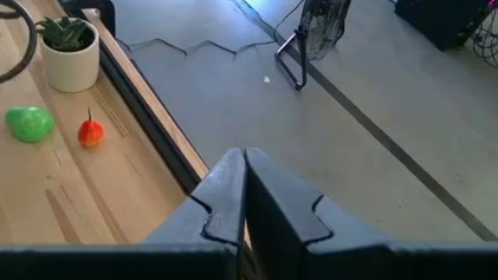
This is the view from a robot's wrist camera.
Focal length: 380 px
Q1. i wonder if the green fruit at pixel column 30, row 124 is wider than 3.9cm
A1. yes

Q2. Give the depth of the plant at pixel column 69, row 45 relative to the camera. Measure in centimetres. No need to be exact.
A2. about 50cm

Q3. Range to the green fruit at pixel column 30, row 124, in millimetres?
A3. about 468mm

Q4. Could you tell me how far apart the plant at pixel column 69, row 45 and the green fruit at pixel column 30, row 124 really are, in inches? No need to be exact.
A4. about 4in

